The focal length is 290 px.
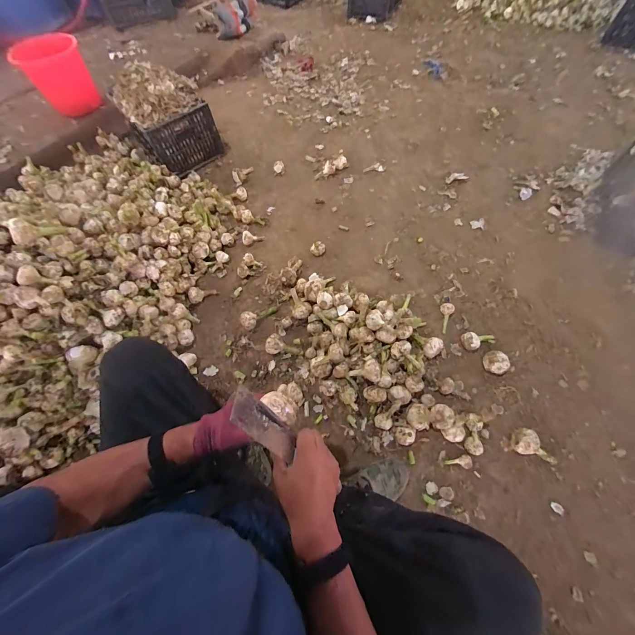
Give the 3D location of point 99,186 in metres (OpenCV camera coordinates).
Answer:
(-0.943, -0.566, 1.250)

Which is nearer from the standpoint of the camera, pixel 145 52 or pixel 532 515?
pixel 532 515

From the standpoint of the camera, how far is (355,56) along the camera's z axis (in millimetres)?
1980

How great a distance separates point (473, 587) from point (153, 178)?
160.0cm

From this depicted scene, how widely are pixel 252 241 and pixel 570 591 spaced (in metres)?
1.387

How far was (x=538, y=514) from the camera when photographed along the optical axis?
76.5cm

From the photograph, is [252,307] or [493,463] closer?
[493,463]

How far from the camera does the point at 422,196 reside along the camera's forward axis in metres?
1.292

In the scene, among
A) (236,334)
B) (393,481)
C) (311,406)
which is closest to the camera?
(393,481)

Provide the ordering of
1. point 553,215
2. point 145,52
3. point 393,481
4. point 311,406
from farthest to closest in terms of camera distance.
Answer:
point 145,52 → point 553,215 → point 311,406 → point 393,481

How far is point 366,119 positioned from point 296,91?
0.541 metres

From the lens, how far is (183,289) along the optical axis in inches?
41.56

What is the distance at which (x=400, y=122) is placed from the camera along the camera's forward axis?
61.40 inches

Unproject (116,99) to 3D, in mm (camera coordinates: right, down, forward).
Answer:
(-887, -961, 1274)

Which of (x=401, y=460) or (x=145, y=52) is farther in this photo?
(x=145, y=52)

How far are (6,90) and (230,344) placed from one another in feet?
6.816

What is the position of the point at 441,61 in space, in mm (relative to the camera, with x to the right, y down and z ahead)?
(820, -1701, 1915)

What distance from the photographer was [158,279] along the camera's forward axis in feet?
3.302

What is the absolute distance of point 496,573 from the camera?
0.373 m

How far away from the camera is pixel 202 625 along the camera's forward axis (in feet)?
0.833

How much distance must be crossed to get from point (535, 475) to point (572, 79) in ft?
7.335

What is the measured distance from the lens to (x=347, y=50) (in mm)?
2023

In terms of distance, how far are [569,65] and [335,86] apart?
1424 mm
